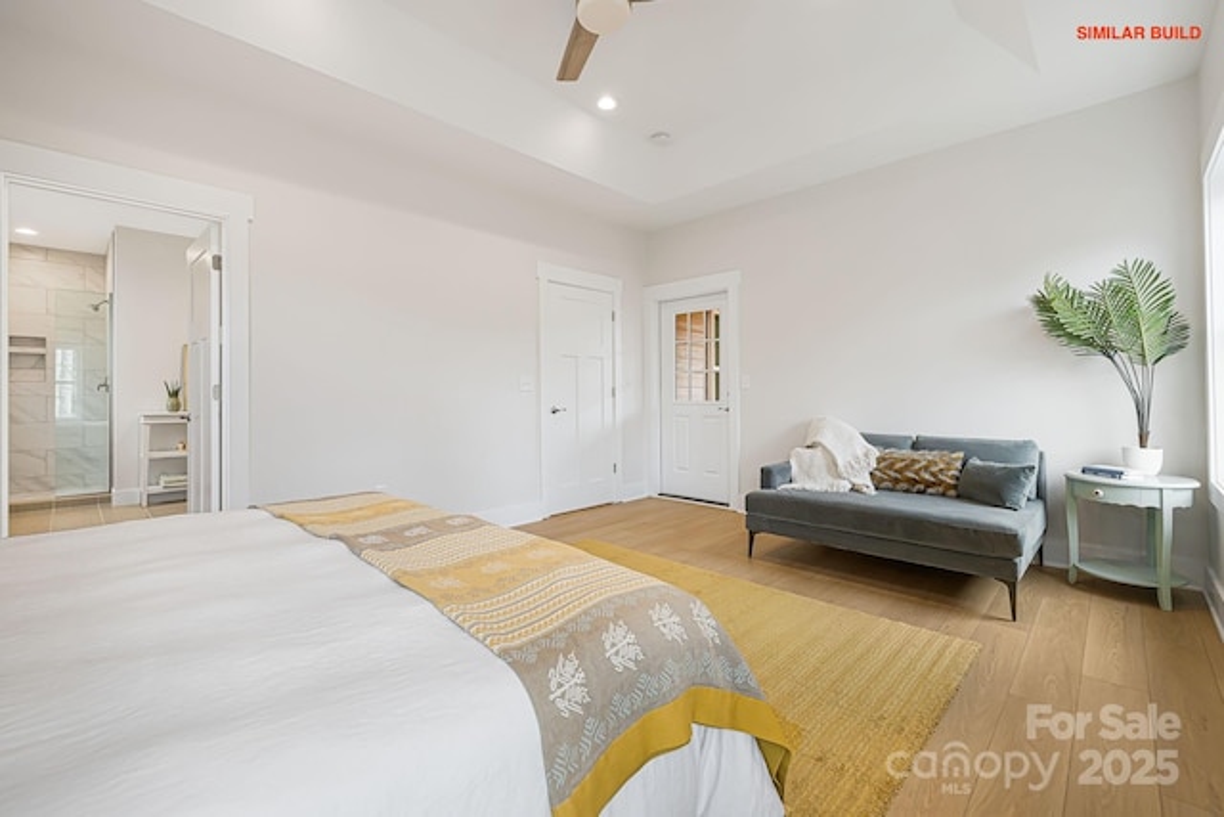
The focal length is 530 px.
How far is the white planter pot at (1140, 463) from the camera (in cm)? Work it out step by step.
Opposite edges: (1122, 461), (1163, 461)
True size ≈ 20.6 cm
Size in the image = 1163 - 1122 = 41 px
Distance = focal length × true size / size in the image = 530 × 20.6 / 41 = 266.3 cm
